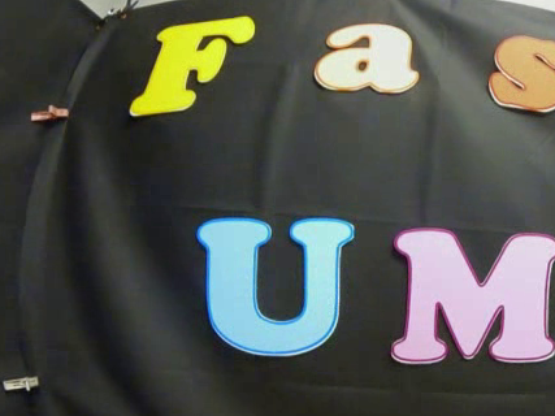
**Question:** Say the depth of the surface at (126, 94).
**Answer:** Relative to the camera, the surface at (126, 94) sits at a depth of 43 inches.

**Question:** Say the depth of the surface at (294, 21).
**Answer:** Relative to the camera, the surface at (294, 21) sits at a depth of 41 inches.

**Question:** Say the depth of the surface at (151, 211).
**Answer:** Relative to the camera, the surface at (151, 211) sits at a depth of 38 inches.

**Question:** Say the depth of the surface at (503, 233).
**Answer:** Relative to the camera, the surface at (503, 233) sits at a depth of 30 inches.

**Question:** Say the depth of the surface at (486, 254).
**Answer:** Relative to the camera, the surface at (486, 254) sits at a depth of 30 inches.

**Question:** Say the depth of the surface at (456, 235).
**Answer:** Relative to the camera, the surface at (456, 235) sits at a depth of 31 inches.

